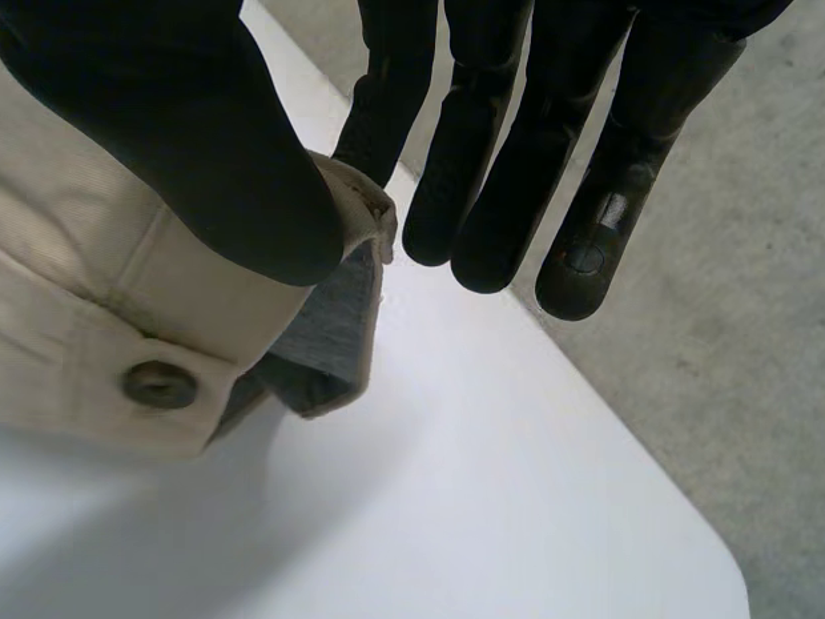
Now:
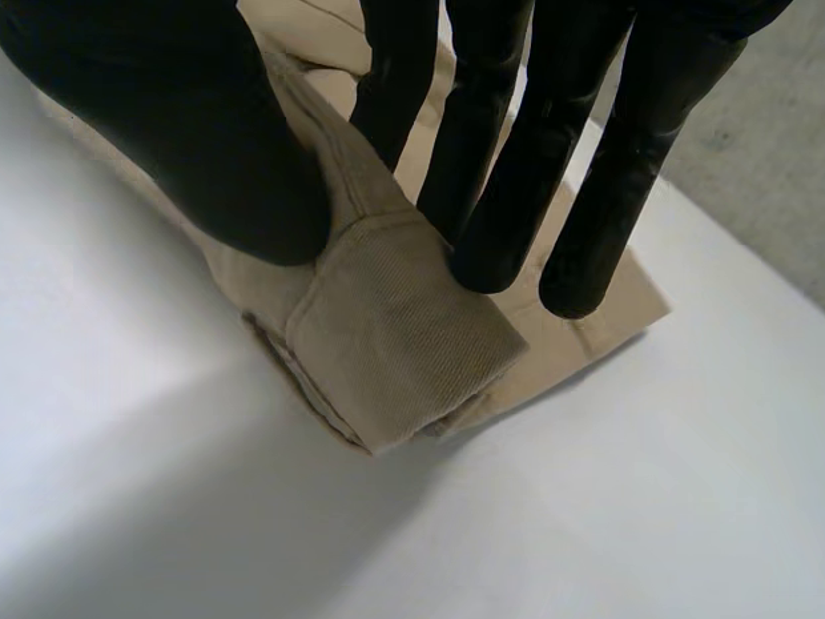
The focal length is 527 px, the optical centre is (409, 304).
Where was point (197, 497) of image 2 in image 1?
out of view
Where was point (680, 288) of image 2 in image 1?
[488, 397]
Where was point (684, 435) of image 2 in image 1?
[447, 550]
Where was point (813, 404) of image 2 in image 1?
[586, 513]
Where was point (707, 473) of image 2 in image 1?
[459, 588]
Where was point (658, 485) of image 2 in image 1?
[404, 603]
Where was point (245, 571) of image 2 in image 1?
out of view
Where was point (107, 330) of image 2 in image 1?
out of view
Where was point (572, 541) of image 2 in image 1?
out of view
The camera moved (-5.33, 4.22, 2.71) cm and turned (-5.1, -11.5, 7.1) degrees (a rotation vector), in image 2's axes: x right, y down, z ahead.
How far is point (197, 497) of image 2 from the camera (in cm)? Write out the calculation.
Match in image 1: out of view, so can't triangulate
Depth by eye ~ 16.7 cm
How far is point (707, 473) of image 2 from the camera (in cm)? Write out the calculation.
Match in image 1: (459, 588)
Lens distortion: small
Corrected for the turn = (459, 588) rotated by (5.1, 11.5, -7.1) degrees = (597, 527)
Parallax in x = 597 - 707 = -110 px
Pixels from centre = 597 - 409 = 188 px
Depth = (focal length * move right - pixels from centre * move ahead) / parallax = (527 * (-5.33) - 188 * 2.71) / (-110) = (-2808.91 - 509.48) / (-110) = -3318.39 / (-110) = 30.2 cm
